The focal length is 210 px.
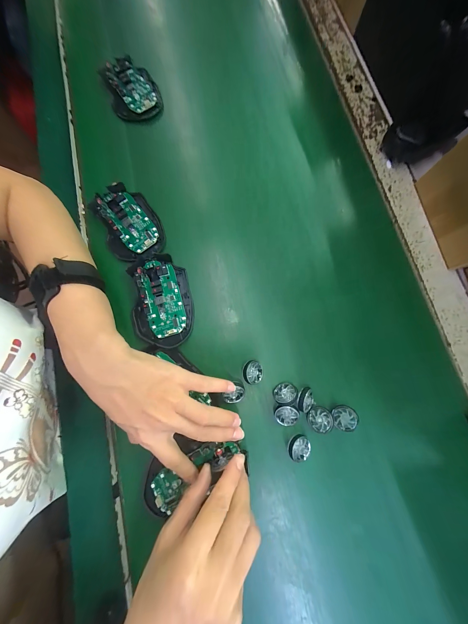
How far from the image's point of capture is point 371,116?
334 millimetres

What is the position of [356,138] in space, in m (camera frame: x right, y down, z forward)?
(0.189, -0.268, 0.332)

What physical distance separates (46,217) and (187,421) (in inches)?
9.85

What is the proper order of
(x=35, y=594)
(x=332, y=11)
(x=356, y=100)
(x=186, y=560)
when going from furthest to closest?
(x=35, y=594) > (x=332, y=11) > (x=356, y=100) > (x=186, y=560)

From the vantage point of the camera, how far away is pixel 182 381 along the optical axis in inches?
7.93

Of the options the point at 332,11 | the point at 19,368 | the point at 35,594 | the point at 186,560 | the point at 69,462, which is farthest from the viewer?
the point at 35,594

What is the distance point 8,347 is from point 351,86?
57.1 cm

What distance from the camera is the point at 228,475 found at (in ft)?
0.629

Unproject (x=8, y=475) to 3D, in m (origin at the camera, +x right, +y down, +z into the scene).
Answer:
(-0.165, 0.120, 0.157)

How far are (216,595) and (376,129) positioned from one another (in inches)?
21.64

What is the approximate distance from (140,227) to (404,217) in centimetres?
36.0

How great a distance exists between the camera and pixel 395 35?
1.263 ft

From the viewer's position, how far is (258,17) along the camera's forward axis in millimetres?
372

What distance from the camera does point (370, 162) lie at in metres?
0.317

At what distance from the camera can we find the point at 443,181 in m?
0.267

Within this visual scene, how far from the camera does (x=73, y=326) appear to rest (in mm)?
188

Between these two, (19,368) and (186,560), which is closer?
(186,560)

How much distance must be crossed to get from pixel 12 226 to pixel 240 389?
283 mm

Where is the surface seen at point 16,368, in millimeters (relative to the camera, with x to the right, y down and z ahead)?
(-175, 45, 173)

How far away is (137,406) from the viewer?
186 mm

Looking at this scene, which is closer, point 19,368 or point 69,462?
point 19,368

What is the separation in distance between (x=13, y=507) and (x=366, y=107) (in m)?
0.622

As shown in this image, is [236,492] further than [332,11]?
No
